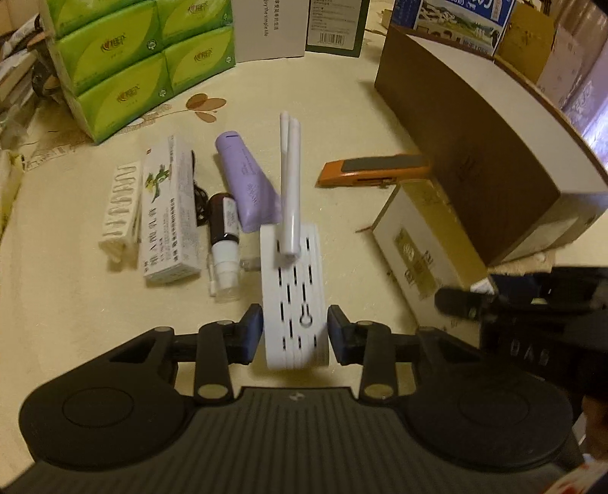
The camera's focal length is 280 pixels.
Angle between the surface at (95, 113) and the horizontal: 89°
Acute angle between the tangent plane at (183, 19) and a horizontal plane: 89°
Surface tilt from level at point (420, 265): 81°
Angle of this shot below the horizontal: 59°
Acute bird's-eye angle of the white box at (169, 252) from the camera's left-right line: 75°
